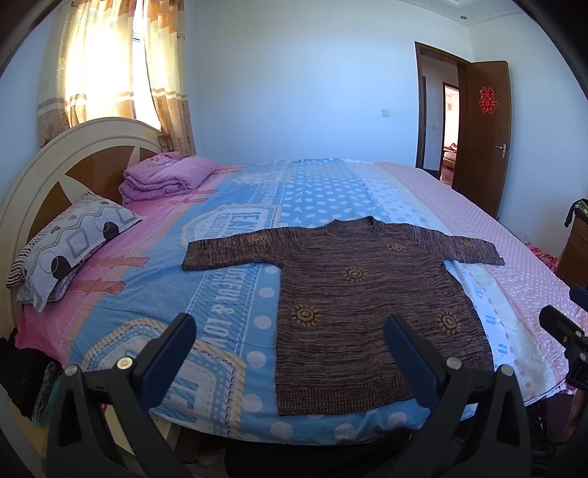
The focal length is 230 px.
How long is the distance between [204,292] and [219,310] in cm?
6.4

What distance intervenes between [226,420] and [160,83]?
186.2 centimetres

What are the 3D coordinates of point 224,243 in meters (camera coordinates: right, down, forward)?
(-0.171, -0.019, 0.596)

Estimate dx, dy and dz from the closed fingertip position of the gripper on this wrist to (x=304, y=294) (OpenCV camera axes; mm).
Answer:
(34, 50, 294)

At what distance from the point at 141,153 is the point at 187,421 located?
1.507 metres

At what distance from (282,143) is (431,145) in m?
3.215

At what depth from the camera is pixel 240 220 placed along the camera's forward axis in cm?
71.6

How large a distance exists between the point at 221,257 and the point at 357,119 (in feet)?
7.513

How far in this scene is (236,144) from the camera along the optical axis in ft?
7.455

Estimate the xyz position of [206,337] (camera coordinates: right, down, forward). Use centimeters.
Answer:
(-13.5, 14.7, 34.1)

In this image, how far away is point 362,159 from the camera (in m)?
2.288

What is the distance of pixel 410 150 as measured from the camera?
2164 millimetres

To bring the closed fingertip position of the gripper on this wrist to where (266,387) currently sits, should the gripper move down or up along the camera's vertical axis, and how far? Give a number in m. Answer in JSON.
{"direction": "down", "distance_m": 0.161}

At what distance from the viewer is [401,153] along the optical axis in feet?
7.232

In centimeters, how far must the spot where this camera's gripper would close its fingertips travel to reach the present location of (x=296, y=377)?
21.5

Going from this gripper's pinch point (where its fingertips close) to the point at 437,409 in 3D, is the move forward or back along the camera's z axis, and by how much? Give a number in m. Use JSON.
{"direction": "back", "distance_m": 0.089}

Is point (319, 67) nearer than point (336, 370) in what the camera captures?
No

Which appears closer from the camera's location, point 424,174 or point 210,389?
point 210,389

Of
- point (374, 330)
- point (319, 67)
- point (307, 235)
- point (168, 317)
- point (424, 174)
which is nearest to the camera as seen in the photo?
point (374, 330)

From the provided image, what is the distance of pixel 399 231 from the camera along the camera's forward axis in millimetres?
585

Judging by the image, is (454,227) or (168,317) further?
(454,227)

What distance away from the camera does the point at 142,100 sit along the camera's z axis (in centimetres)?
101.8

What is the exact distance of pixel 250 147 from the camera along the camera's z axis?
229.2 centimetres

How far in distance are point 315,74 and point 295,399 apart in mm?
2587

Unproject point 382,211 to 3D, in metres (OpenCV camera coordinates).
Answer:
(0.330, -0.134, 0.716)

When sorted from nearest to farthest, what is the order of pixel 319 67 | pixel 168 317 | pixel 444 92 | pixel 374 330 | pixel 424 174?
pixel 374 330, pixel 168 317, pixel 424 174, pixel 319 67, pixel 444 92

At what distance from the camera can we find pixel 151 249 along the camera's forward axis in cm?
58.2
